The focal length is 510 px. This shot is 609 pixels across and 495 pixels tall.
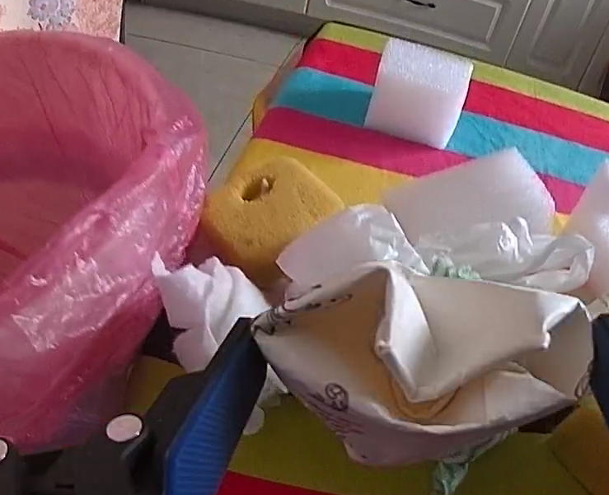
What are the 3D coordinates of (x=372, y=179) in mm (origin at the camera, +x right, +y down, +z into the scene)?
(45, -45, 334)

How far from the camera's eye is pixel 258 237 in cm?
24.9

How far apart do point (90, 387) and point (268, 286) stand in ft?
0.335

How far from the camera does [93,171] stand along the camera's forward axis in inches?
12.91

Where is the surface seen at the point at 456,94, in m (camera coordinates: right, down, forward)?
(0.104, -0.107, 0.332)

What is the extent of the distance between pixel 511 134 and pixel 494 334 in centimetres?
34.4

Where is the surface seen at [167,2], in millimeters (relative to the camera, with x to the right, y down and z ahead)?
(-579, -922, 1779)

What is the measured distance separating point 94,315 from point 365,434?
102 millimetres

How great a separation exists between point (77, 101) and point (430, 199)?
0.228 m

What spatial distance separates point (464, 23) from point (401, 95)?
56.94 inches

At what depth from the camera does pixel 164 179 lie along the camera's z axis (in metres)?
0.191

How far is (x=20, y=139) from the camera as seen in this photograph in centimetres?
31.6

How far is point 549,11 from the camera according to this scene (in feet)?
4.680

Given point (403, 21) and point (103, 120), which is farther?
point (403, 21)

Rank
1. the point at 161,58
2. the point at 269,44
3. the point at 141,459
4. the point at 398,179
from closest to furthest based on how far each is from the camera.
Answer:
the point at 141,459
the point at 398,179
the point at 161,58
the point at 269,44

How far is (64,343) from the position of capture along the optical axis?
151 millimetres

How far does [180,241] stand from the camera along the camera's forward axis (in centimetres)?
22.8

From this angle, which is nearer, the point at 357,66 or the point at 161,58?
the point at 357,66

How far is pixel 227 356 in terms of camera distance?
0.107 m

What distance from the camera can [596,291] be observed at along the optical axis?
276 millimetres

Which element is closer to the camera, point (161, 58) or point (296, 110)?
point (296, 110)

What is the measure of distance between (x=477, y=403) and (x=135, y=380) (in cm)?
17.2

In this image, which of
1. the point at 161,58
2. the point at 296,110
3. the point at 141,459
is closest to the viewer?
the point at 141,459
